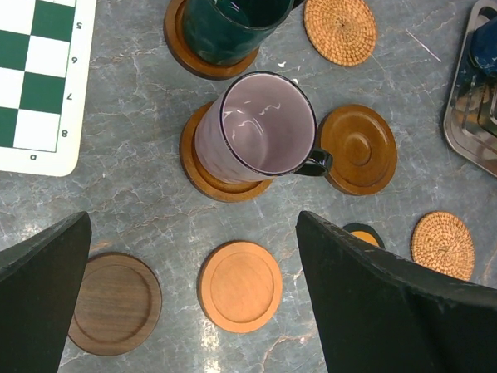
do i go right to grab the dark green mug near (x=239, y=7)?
Yep
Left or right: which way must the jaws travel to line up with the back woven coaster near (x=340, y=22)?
Right
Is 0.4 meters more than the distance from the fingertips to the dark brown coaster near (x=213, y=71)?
Yep
